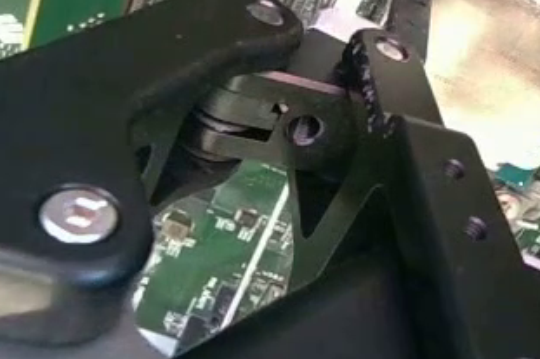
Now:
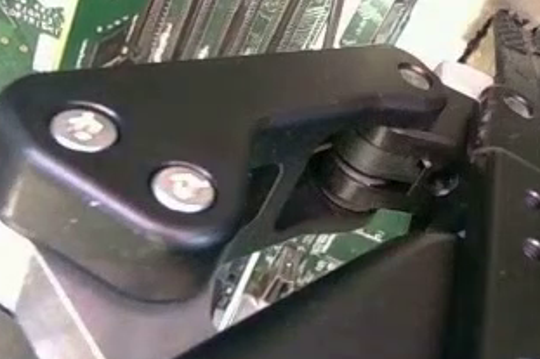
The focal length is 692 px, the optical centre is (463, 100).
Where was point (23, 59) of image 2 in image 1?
out of view
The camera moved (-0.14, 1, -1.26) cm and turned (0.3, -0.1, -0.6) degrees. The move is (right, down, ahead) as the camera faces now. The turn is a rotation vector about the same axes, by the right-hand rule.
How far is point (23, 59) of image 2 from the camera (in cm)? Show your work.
Match in image 1: out of view, so can't triangulate
Depth ~ 18.1 cm
